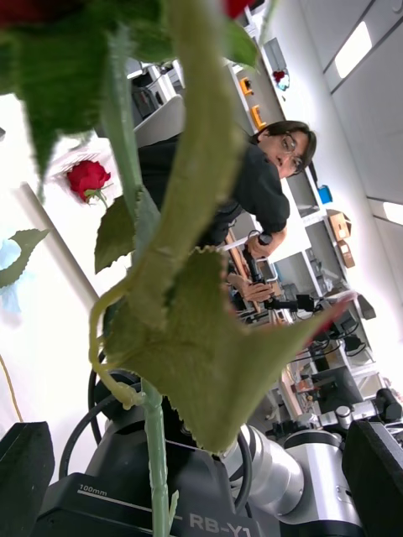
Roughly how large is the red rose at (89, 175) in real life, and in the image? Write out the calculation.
Real span: about 8.0 cm
Edges: (74, 191), (100, 165)
Span in the image = sqrt((100 - 74)^2 + (191 - 165)^2) = 37 px
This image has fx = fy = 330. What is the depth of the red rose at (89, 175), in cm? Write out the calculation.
Depth = focal length * real span / span in the image = 330 * 8.0 / 37 = 71.4 cm
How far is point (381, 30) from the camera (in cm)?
337.7
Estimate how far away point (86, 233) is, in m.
0.707
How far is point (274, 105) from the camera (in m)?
4.481
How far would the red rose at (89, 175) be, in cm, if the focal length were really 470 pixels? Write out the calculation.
Depth = focal length * real span / span in the image = 470 * 8.0 / 37 = 101.6 cm
